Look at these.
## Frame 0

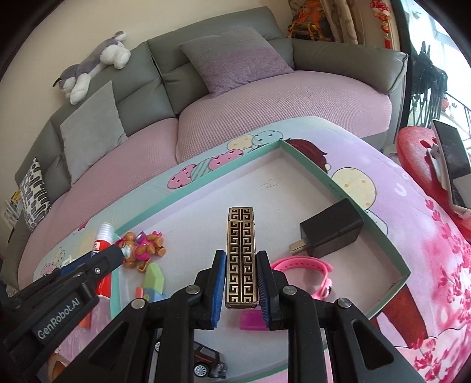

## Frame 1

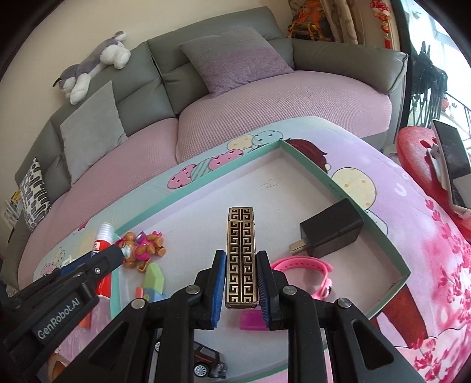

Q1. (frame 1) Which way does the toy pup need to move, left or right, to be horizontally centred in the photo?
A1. Right.

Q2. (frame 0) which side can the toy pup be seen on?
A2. Left.

